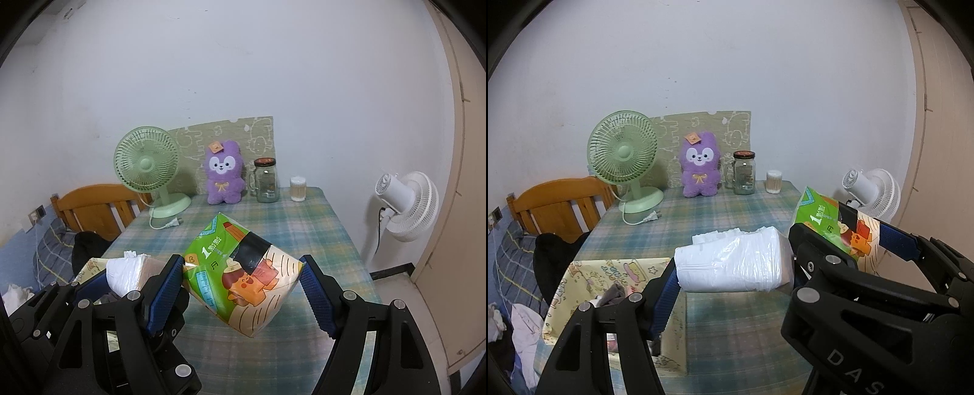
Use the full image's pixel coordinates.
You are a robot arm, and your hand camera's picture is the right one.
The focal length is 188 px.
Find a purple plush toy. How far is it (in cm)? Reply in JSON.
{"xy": [700, 167], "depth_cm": 59.0}
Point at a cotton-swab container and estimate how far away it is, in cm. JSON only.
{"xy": [774, 181], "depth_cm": 62.6}
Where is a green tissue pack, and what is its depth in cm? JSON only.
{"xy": [825, 216], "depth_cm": 12.0}
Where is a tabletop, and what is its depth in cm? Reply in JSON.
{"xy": [700, 219], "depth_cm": 51.5}
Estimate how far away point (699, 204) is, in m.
0.585
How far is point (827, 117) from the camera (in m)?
0.640
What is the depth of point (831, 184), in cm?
80.6
